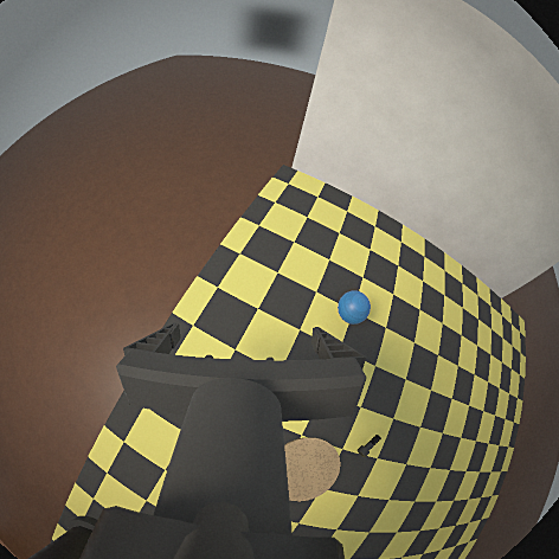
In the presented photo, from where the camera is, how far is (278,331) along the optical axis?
27.9cm

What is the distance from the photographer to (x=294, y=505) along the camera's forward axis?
0.185 m

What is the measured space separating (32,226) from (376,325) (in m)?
1.954

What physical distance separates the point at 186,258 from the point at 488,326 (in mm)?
1136

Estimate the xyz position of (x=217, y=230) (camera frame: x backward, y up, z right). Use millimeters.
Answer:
(-1130, 249, -313)

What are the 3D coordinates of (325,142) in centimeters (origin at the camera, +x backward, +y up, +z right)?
(-46.1, 31.0, 11.0)

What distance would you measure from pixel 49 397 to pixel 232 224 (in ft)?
4.278

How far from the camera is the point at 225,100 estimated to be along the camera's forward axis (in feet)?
6.151

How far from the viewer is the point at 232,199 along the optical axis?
1239 mm

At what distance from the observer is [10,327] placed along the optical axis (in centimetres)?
63.2

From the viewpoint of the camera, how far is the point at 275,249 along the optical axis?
32.9 cm

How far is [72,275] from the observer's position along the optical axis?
2.836ft

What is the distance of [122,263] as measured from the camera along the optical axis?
3.132ft

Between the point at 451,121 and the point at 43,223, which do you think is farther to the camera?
the point at 43,223

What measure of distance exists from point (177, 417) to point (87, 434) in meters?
0.936

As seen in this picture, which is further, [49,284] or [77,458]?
[49,284]
